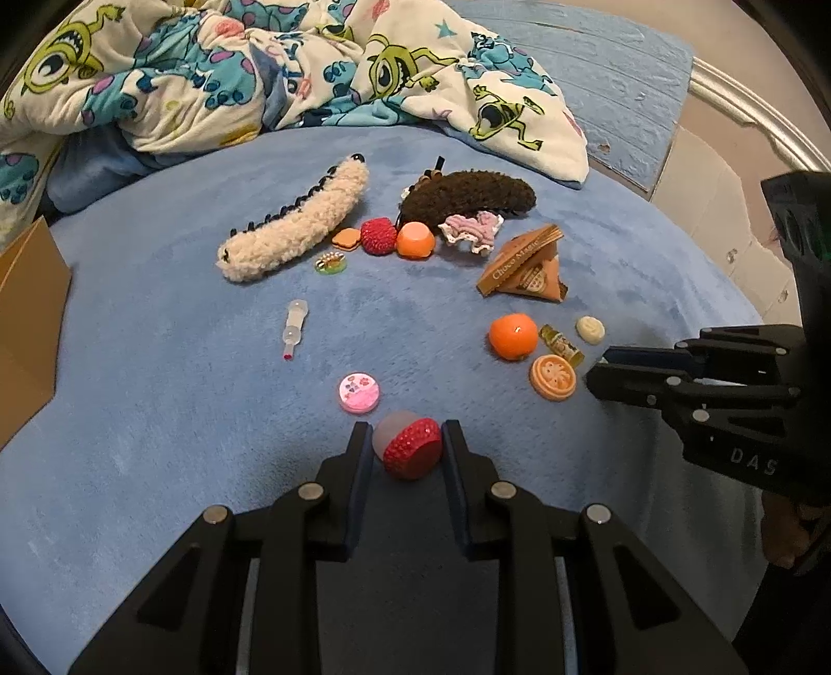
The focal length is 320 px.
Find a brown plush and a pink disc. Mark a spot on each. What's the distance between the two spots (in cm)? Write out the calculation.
Brown plush: pixel (466, 193), depth ≈ 20.9 cm
Pink disc: pixel (359, 392), depth ≈ 13.3 cm
Offset across the image ≈ 14.4 cm
Depth offset = 20.9 - 13.3 = 7.6 cm
Total distance = sqrt(offset across the image^2 + depth offset^2) = sqrt(14.4^2 + 7.6^2) = 16.3 cm
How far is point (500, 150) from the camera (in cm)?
35.0
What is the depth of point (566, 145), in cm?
33.0
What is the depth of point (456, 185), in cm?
20.6
